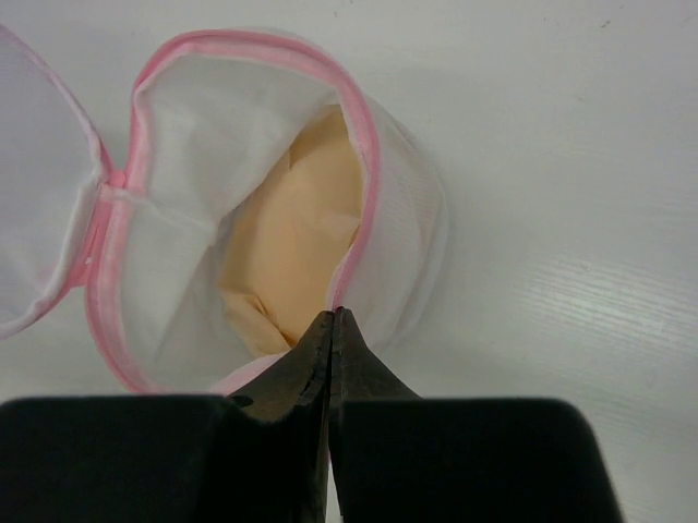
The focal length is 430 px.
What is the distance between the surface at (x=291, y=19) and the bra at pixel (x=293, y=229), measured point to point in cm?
about 21.2 cm

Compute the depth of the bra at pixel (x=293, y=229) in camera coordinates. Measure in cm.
about 20.8 cm

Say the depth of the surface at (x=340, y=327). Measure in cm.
about 12.4 cm

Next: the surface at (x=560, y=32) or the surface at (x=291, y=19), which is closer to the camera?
the surface at (x=560, y=32)

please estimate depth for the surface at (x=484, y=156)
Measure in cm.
about 28.5 cm

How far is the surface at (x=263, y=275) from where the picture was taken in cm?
about 21.6 cm

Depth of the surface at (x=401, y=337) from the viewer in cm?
about 28.6 cm

